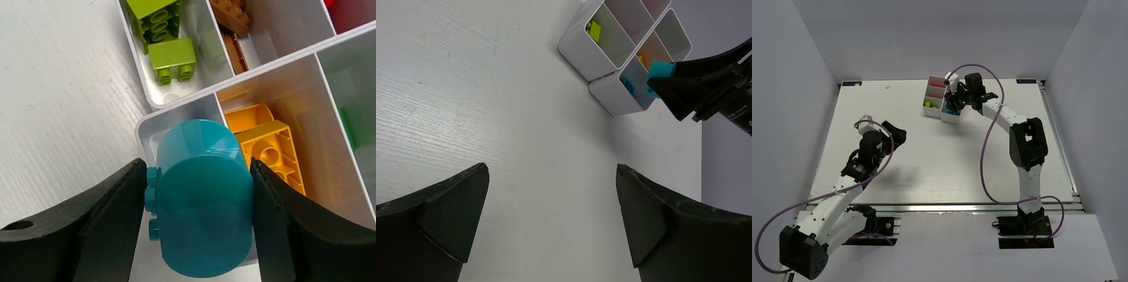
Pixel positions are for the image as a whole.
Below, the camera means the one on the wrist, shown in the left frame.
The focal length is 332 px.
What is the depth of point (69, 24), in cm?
26.3
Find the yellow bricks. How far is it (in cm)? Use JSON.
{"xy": [266, 144], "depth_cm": 20.0}
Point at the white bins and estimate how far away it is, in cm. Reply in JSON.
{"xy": [310, 54], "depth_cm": 16.4}
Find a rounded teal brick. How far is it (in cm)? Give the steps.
Position in the image: (199, 219)
Edge pixels: (199, 119), (199, 278)
Apparent span = 278 − 119 = 159 px
True span ≈ 6.8 cm
Distance = focal length × true span / apparent span = 332 × 6.8 / 159 = 14.2 cm
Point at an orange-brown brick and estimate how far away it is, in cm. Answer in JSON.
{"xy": [223, 1], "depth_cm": 22.9}
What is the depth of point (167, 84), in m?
0.258
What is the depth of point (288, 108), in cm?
20.6
